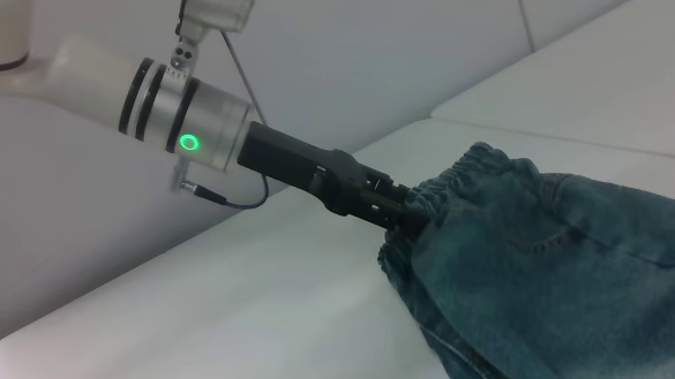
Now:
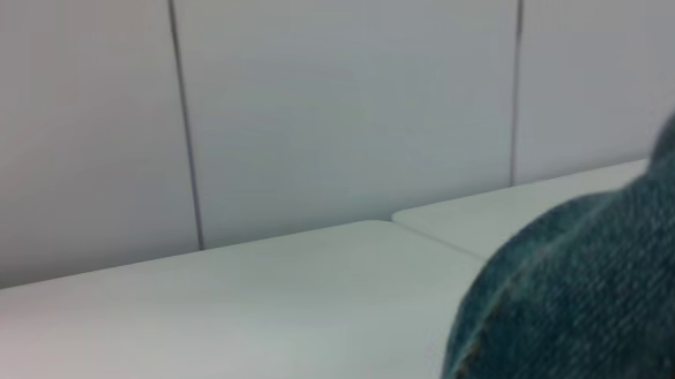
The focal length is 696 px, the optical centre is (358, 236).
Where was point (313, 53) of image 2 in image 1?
[323, 11]
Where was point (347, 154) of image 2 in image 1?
[377, 77]
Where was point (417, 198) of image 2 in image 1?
[445, 90]
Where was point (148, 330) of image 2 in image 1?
[268, 246]
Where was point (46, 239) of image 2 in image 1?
[188, 208]
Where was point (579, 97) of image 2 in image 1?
out of view
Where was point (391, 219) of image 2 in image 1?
[430, 116]
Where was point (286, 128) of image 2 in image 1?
[323, 74]
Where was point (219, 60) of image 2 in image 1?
[257, 44]
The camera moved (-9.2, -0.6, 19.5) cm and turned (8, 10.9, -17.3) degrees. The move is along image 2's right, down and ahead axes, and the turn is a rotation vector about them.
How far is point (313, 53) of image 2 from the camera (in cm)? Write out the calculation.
Same point in image 1: (323, 11)
Lens distortion: small
With the camera's turn undone = (323, 11) rotated by (-8, -10.9, 17.3) degrees = (247, 90)
Parallax in x = 247 - 313 = -66 px
Pixels from centre = 247 - 358 = -111 px
Depth = (focal length · move right - pixels from centre · move ahead) / parallax = (696 · (-9.2) - (-111) · 19.5) / (-66) = (-6403.2 - (-2164.5)) / (-66) = -4238.7 / (-66) = 64.2 cm
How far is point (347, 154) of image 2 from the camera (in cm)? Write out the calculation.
Same point in image 1: (377, 77)
Lens distortion: small
With the camera's turn undone = (377, 77) rotated by (-8, -10.9, 17.3) degrees = (278, 168)
Parallax in x = 278 - 347 = -69 px
Pixels from centre = 278 - 358 = -80 px
Depth = (focal length · move right - pixels from centre · move ahead) / parallax = (696 · (-9.2) - (-80) · 19.5) / (-69) = (-6403.2 - (-1560)) / (-69) = -4843.2 / (-69) = 70.2 cm
